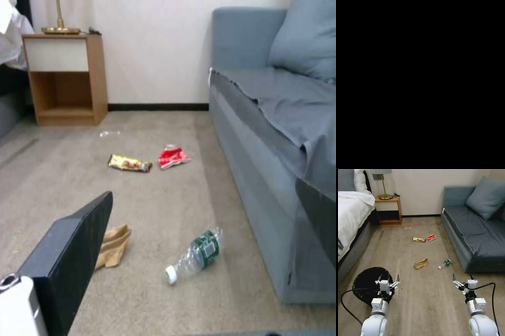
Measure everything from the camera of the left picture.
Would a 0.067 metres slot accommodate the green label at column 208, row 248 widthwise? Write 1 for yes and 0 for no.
1
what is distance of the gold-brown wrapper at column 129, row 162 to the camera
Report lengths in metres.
About 1.096 metres
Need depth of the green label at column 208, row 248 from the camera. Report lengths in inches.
About 23.6 inches
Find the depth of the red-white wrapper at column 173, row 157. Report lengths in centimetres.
About 113.2 centimetres
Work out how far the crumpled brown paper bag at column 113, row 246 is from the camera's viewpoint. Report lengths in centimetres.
About 63.5 centimetres
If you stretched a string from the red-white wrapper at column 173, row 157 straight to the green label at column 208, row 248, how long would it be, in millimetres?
About 579 millimetres
